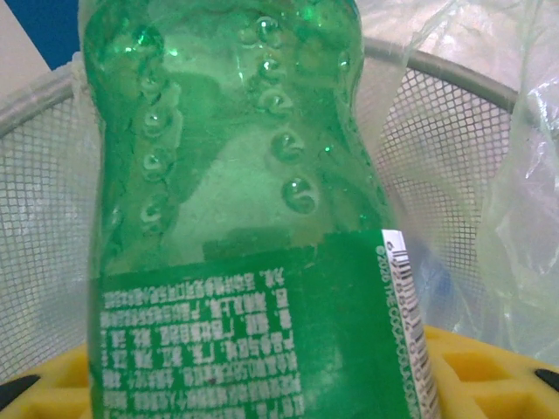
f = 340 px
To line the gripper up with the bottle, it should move 0.2 inches to the left and 1.6 inches up.
